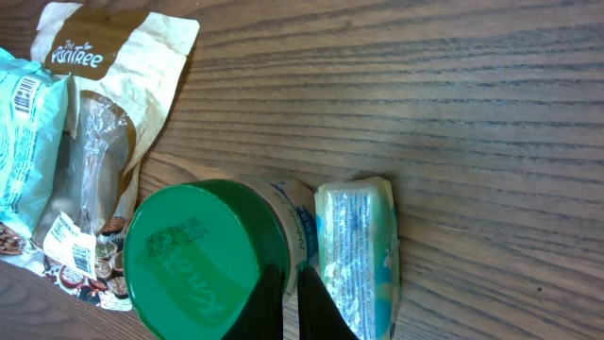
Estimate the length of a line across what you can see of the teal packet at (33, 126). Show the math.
Physical size ≈ 12.7 cm
Edge pixels: (33, 61), (33, 229)
Apparent size = 229 - 61 = 168 px
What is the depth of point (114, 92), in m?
0.20
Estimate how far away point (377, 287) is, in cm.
12.0
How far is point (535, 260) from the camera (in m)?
0.14
